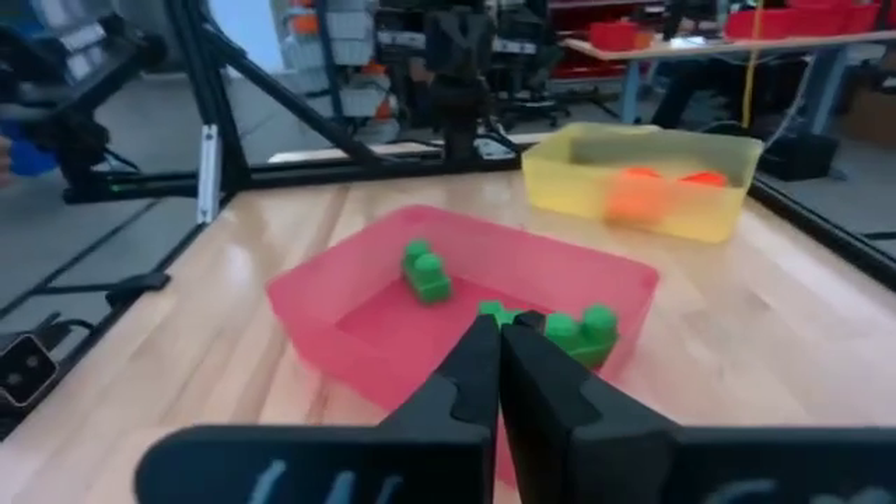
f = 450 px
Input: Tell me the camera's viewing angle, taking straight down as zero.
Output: 59°
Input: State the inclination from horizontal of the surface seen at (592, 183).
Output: 87°
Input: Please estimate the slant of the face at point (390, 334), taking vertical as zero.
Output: 90°
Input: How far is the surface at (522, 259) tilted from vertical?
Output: 6°
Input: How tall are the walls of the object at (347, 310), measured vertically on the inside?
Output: 64 mm
